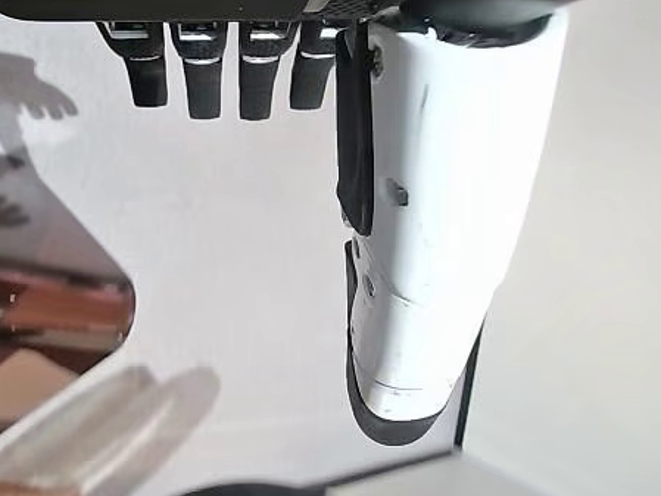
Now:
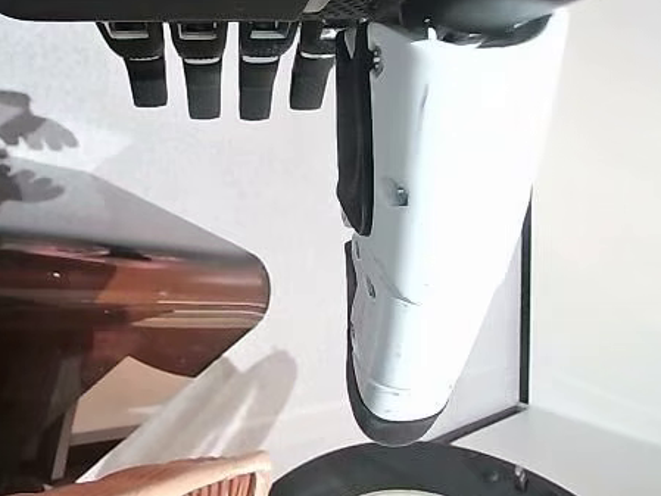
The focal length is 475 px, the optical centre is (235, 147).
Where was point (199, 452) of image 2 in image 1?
[99, 459]
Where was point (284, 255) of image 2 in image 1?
[224, 269]
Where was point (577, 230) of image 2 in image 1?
[534, 283]
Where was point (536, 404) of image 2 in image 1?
[469, 450]
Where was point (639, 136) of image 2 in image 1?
[608, 199]
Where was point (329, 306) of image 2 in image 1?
[263, 327]
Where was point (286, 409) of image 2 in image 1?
[201, 425]
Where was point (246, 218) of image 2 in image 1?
[188, 227]
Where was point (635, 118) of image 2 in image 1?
[606, 181]
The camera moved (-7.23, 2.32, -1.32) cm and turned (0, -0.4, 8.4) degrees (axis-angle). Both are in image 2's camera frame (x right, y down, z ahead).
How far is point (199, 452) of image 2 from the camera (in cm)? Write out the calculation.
In image 1: (99, 459)
Lens distortion: small
Corrected for the turn = (99, 459) rotated by (0, 0.4, -8.4) degrees = (149, 475)
Parallax in x = 149 - 199 = -50 px
Pixels from centre = 149 - 235 = -86 px
Depth = (focal length * move right - pixels from centre * move ahead) / parallax = (475 * (-7.23) - (-86) * (-1.32)) / (-50) = (-3434.25 - 113.52) / (-50) = -3547.77 / (-50) = 71.0 cm
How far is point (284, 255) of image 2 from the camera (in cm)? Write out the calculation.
In image 1: (224, 269)
Lens distortion: small
Corrected for the turn = (224, 269) rotated by (0, 0.4, -8.4) degrees = (245, 269)
Parallax in x = 245 - 284 = -39 px
Pixels from centre = 245 - 235 = 10 px
Depth = (focal length * move right - pixels from centre * move ahead) / parallax = (475 * (-7.23) - 10 * (-1.32)) / (-39) = (-3434.25 - (-13.2)) / (-39) = -3421.05 / (-39) = 87.7 cm
